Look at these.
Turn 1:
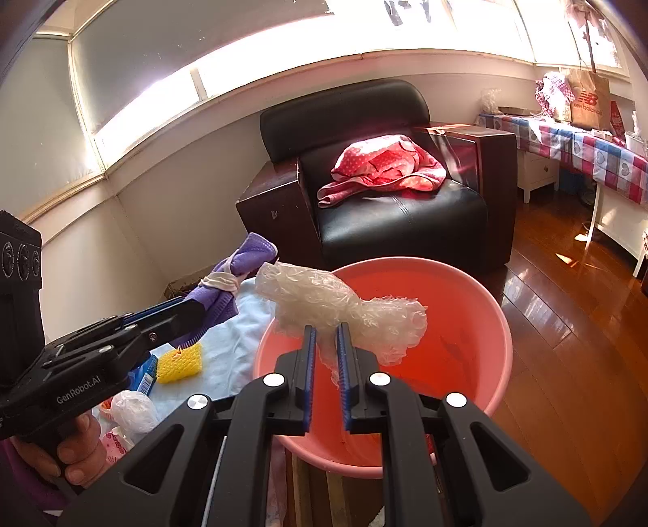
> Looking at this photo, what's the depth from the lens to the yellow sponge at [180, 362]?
Somewhere near 10.4 inches.
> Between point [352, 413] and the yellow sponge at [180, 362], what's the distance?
Best guess: 11.2 inches.
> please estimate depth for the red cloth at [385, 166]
The red cloth at [385, 166] sits about 33.1 inches away.
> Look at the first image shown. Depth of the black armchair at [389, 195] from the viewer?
Roughly 31.4 inches.
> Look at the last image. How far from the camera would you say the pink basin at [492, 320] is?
The camera is 7.0 inches from the pink basin at [492, 320].
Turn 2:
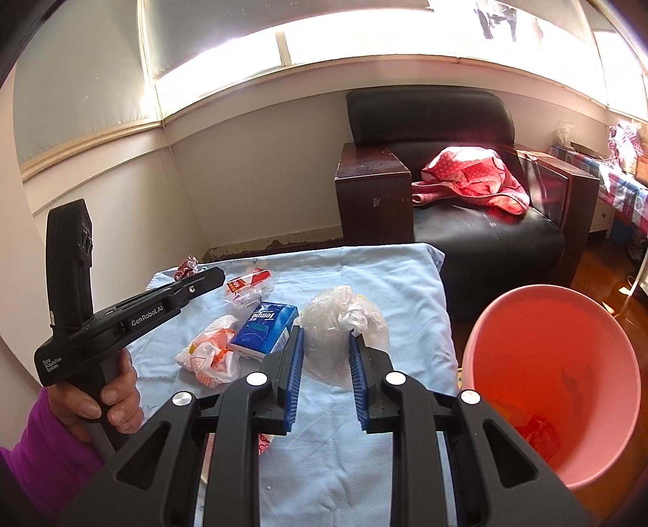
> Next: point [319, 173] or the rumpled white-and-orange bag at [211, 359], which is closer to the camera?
I'd say the rumpled white-and-orange bag at [211, 359].
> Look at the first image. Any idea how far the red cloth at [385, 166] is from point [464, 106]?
37.6 inches or so.
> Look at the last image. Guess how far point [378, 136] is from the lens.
Looks like 36.2 inches.
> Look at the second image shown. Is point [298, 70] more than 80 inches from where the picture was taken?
no
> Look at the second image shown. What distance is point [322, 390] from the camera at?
It's roughly 8.5 inches from the lens.
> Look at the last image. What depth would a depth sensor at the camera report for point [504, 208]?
I'd say 25.4 inches.
